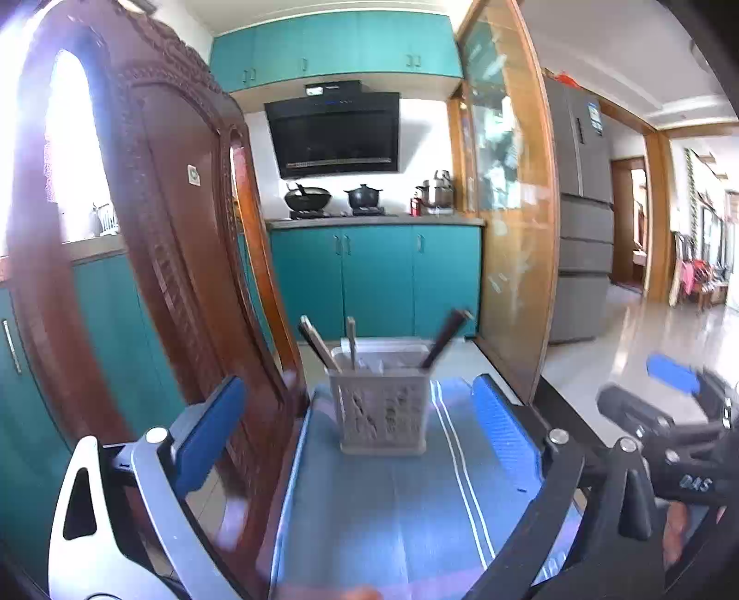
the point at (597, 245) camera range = 138 centimeters
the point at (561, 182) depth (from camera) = 131 centimeters
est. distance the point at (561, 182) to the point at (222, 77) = 239 centimeters
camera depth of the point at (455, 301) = 171 centimeters
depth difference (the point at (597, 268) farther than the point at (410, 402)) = 105 centimeters
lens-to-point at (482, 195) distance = 158 centimeters
